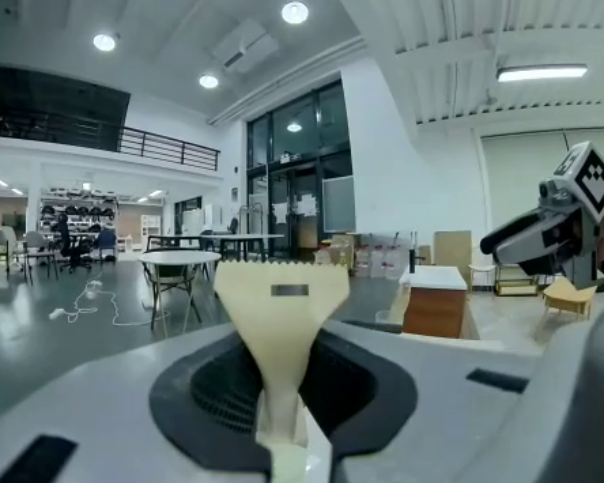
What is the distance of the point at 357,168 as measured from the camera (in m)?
4.087

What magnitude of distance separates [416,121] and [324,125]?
2.411 metres

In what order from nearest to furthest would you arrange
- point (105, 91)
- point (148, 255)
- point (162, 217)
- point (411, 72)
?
1. point (148, 255)
2. point (411, 72)
3. point (105, 91)
4. point (162, 217)

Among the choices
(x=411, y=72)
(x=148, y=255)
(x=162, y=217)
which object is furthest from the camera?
(x=162, y=217)

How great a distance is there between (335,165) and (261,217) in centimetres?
263.7

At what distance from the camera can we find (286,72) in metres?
4.250

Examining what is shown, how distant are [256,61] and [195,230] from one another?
19.972 feet

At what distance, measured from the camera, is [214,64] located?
448.8 cm

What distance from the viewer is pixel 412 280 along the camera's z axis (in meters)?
1.305

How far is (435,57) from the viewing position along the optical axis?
57.07 inches

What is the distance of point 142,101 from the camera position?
414.9 cm

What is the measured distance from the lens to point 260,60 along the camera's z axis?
13.486ft

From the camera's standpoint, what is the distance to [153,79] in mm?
4023

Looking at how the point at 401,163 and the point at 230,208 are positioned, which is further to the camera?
the point at 230,208

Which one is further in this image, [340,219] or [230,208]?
[230,208]

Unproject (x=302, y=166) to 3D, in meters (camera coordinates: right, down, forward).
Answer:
(0.048, -1.965, 5.171)

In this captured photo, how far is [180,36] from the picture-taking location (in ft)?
10.410

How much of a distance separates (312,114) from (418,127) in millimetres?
2868

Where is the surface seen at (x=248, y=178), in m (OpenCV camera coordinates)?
(-1.747, -2.056, 6.343)

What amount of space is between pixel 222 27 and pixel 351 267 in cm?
649.0

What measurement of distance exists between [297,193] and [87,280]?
4.983m

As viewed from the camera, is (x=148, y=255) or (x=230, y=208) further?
(x=230, y=208)

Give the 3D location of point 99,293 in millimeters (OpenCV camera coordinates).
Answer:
(-2551, 766, 1888)
